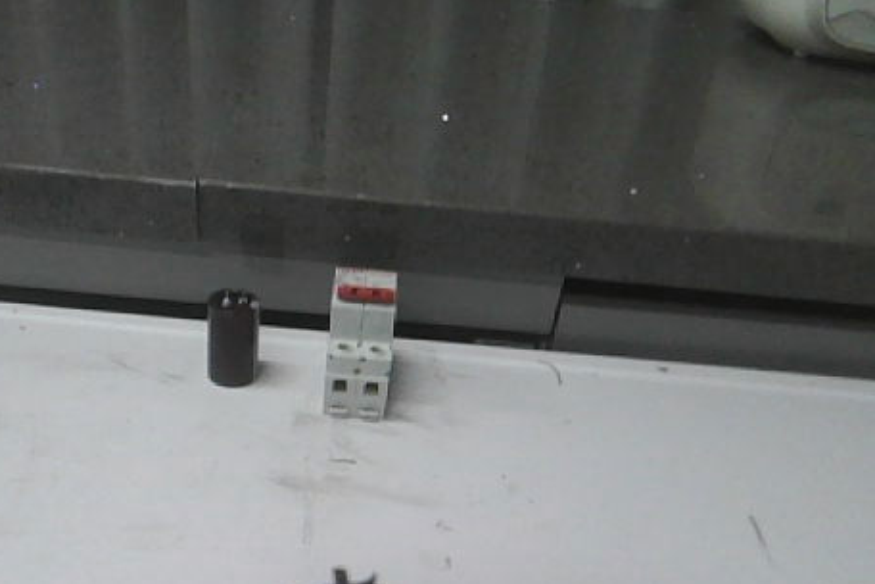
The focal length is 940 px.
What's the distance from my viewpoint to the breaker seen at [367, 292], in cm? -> 50.5 centimetres
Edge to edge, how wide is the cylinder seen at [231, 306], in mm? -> 27 millimetres
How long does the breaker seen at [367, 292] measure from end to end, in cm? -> 8.3 centimetres
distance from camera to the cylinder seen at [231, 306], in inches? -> 20.6 inches
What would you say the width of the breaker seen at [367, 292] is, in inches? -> 1.4 inches
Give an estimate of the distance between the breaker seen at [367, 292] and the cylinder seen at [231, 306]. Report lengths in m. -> 0.077 metres
